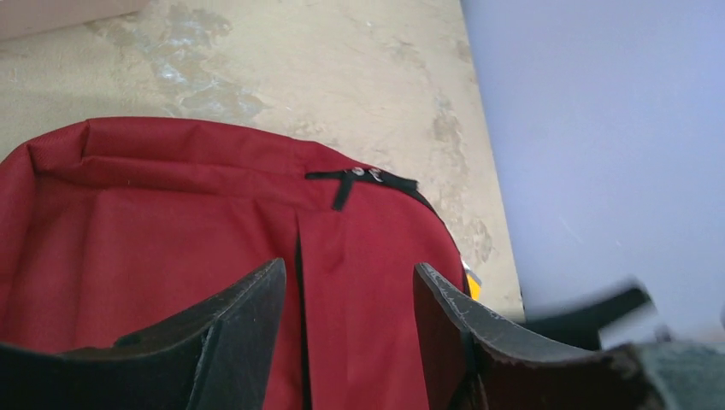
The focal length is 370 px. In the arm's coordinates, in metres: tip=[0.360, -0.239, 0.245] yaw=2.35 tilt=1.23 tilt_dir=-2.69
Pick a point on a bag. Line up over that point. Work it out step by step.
Bag: pixel (155, 204)
Going straight down, the gripper lands at: (179, 285)
Gap right in the image ≈ -0.044 m
Gap up in the image ≈ 0.046 m
Image right, in the arm's axes = (cos(yaw), sin(yaw)) = (cos(2.35), sin(2.35)) = (-0.703, 0.711)
Image up, in the arm's axes = (-sin(yaw), cos(yaw)) = (-0.711, -0.703)
Move = gap right × image right + gap up × image up = -0.044 × (-0.703, 0.711) + 0.046 × (-0.711, -0.703) = (-0.002, -0.064) m
Goal = tip + move = (0.360, -0.239) + (-0.002, -0.064) = (0.358, -0.303) m
Length of the move = √((-0.002)² + (-0.064)²) = 0.064 m
Lined up already (within 0.02 m)? 0.064 ≥ 0.02, so no
